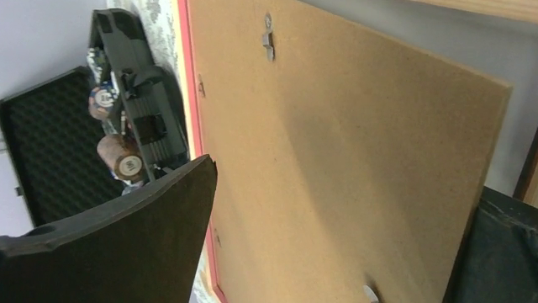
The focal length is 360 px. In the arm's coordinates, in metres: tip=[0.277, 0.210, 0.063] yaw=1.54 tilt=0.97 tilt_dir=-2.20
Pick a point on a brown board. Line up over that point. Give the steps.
Brown board: pixel (350, 126)
Spot straight below the gripper: (345, 151)
Error right in the picture ≈ 0.003 m
Error up in the picture ≈ 0.012 m
Picture right, in the arm's axes = (cos(yaw), sin(yaw)) = (cos(1.54), sin(1.54)) = (0.031, 1.000)
Picture up, in the arm's axes = (-sin(yaw), cos(yaw)) = (-1.000, 0.031)
Move = error right × picture right + error up × picture up = 0.003 × (0.031, 1.000) + 0.012 × (-1.000, 0.031) = (-0.012, 0.003) m
Goal = tip + move = (0.277, 0.210) + (-0.012, 0.003) = (0.265, 0.213) m
Distance to move = √((-0.012)² + 0.003²) = 0.012 m
Already lined up (within 0.02 m)? 0.012 < 0.02, so yes
